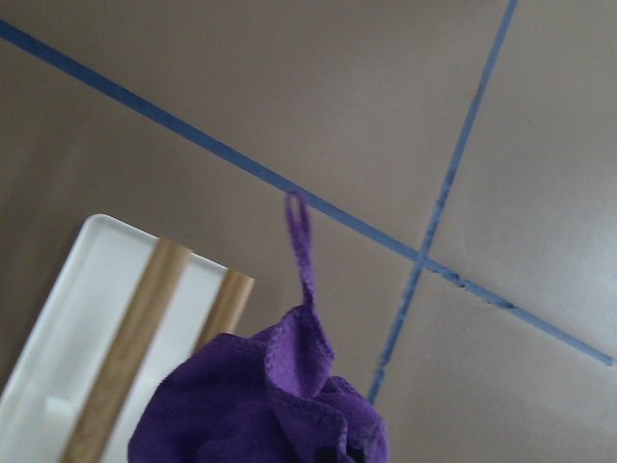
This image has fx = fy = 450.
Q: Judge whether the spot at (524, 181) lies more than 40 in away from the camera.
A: Nope
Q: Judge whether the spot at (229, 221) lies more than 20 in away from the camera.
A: Nope
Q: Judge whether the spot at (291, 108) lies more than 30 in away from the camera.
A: Nope
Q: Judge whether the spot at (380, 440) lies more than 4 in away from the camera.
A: Yep
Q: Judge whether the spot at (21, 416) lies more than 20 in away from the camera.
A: Nope
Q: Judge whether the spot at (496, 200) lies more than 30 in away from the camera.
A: Nope
